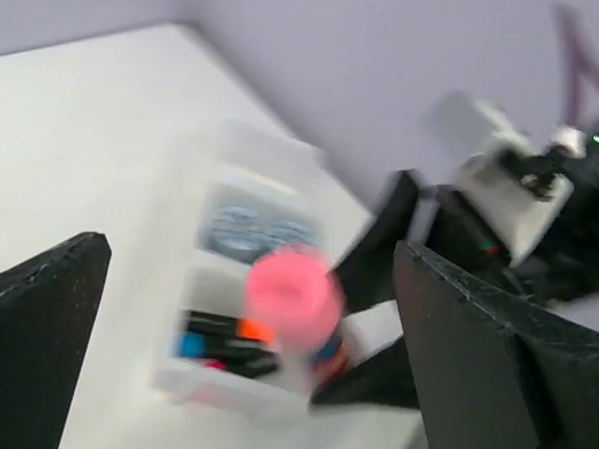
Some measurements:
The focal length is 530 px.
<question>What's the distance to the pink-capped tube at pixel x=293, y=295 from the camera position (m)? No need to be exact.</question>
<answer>roughly 0.25 metres</answer>
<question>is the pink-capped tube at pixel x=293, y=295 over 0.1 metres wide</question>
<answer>no</answer>
